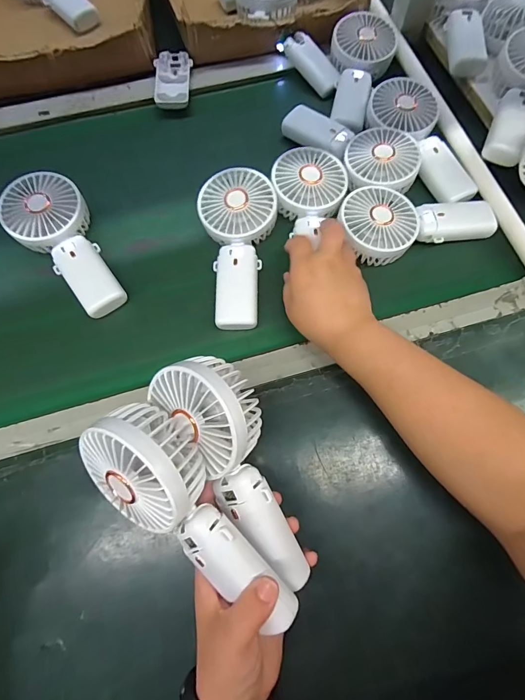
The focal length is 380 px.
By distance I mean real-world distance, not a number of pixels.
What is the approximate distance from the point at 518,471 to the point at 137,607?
0.32 meters

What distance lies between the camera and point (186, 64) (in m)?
0.52

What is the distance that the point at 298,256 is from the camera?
14.39 inches

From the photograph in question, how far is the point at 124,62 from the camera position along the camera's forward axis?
50.4 centimetres

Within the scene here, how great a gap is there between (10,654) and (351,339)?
0.39 metres

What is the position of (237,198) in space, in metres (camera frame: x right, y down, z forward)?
(-0.027, -0.169, 0.413)

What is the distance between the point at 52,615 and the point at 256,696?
187mm

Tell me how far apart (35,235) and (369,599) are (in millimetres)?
489

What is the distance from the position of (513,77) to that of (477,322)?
1.008 feet

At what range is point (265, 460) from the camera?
1.184ft

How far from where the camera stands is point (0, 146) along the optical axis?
1.654 ft

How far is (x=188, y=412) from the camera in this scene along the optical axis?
267mm

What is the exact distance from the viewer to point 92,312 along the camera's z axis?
40.4cm

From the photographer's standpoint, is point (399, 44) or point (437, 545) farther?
point (399, 44)

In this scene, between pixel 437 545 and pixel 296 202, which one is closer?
pixel 437 545

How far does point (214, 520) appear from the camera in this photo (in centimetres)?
25.7

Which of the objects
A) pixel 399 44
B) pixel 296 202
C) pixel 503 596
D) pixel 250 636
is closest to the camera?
pixel 250 636

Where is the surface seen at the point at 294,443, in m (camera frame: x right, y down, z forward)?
(0.031, 0.090, 0.366)

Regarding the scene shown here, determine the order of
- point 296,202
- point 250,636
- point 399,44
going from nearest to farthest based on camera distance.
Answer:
point 250,636, point 296,202, point 399,44

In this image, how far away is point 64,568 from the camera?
0.34 meters

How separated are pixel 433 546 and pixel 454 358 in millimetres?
178

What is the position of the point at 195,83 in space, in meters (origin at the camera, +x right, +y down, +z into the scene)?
(-0.096, -0.383, 0.530)

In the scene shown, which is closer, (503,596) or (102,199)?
(503,596)
